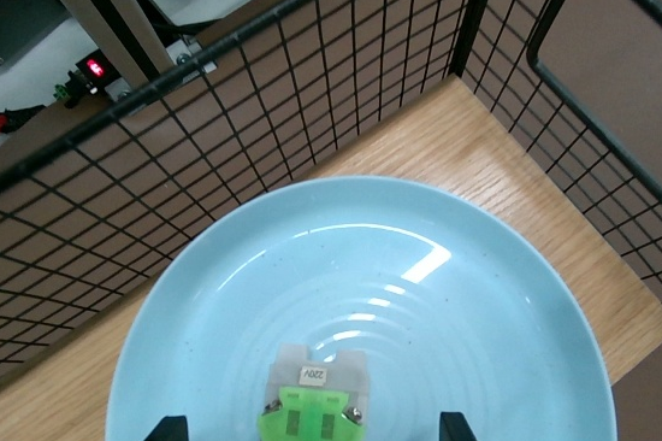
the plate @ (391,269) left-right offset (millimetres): right: 30
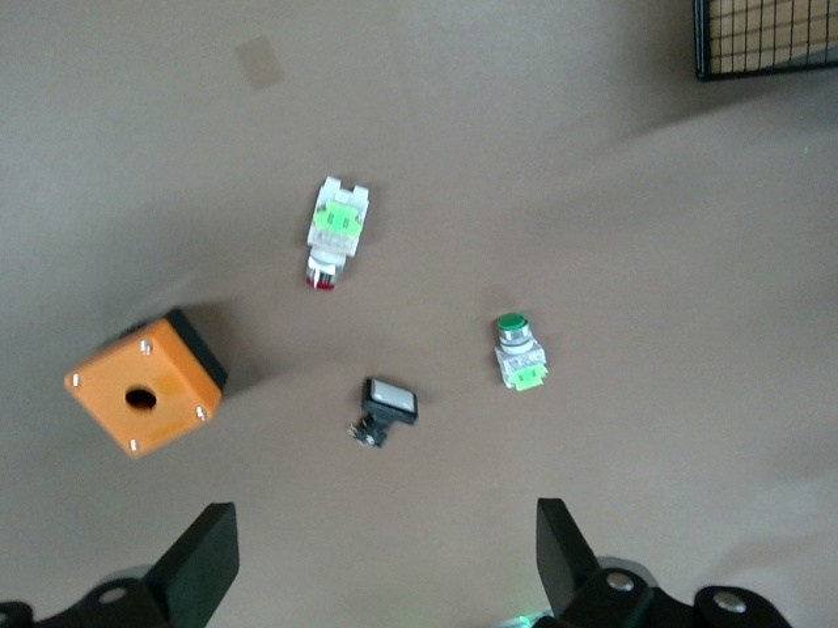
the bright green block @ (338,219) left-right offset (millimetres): left: 53
